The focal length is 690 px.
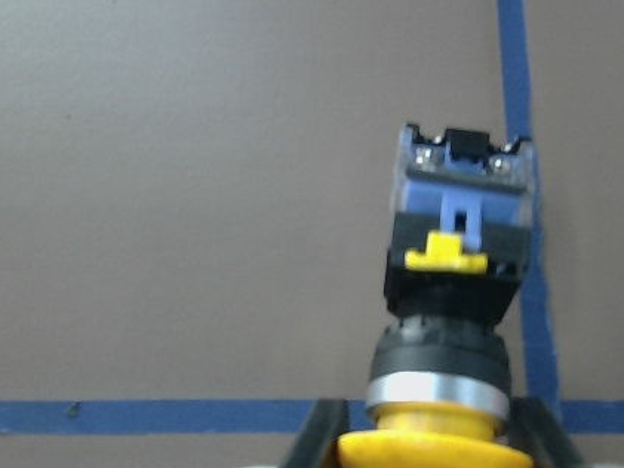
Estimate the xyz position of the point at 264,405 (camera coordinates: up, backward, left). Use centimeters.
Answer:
(-4.7, -19.1, 1.3)

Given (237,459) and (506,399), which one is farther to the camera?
(237,459)

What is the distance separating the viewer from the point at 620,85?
238 mm

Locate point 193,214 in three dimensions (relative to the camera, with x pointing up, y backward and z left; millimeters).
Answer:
(6, -223, 37)

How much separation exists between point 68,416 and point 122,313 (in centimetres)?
3.2

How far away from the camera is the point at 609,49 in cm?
24.7

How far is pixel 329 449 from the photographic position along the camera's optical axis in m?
0.13

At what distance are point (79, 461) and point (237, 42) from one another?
0.15 meters

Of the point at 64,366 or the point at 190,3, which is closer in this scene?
the point at 64,366

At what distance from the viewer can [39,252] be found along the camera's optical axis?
0.22 metres

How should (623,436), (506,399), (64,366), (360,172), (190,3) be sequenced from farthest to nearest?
(190,3) > (360,172) > (64,366) > (623,436) > (506,399)

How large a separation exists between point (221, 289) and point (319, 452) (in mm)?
90

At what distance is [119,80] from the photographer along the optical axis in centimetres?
25.3

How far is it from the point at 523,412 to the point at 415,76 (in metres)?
0.14

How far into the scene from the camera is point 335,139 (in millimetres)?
234

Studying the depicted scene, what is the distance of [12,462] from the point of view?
18.9 centimetres

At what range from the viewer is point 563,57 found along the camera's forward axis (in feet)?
0.81

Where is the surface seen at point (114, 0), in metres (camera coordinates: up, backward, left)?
(0.087, -0.272, 0.073)

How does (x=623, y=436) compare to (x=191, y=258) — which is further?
(x=191, y=258)

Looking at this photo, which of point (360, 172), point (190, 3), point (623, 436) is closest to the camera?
point (623, 436)

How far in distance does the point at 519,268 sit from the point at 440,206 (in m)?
0.02

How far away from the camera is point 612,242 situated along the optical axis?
0.21 m

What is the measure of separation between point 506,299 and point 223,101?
141mm
